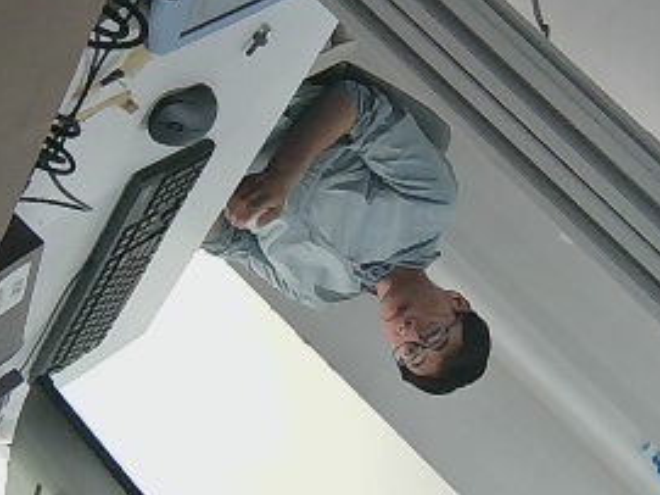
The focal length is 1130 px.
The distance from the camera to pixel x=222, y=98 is 1.351 m.
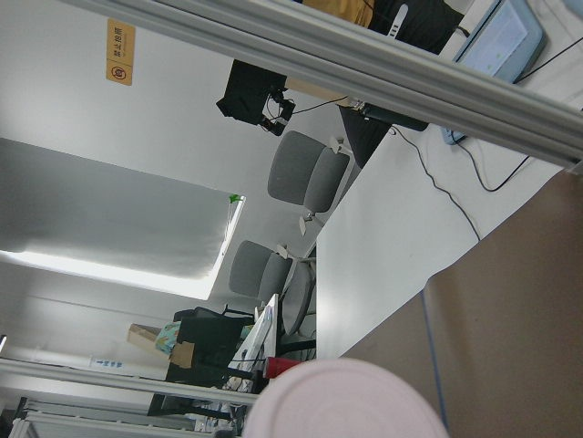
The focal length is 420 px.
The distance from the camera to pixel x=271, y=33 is 0.400 m.
